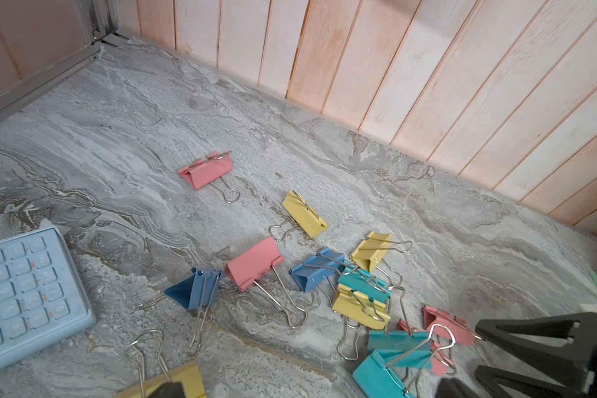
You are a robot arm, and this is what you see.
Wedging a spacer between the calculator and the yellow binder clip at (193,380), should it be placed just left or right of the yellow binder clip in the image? Left.
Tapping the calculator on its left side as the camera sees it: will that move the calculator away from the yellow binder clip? No.
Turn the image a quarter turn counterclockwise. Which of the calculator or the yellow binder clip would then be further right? The yellow binder clip.
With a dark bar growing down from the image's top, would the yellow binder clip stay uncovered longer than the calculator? Yes.
